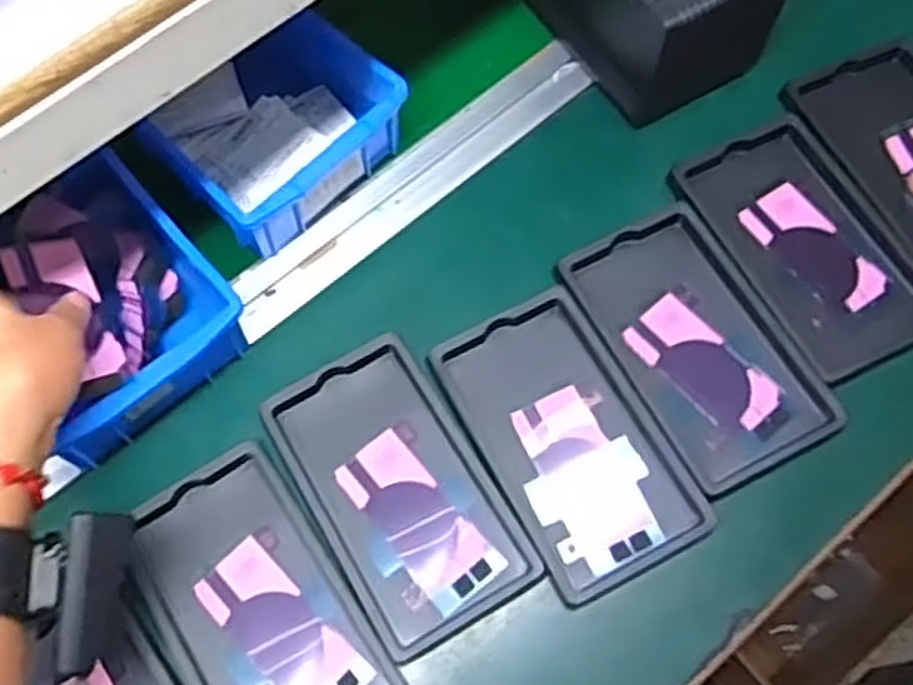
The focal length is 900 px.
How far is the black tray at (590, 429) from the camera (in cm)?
50.8
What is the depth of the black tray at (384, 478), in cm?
50.1
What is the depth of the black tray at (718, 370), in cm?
52.6
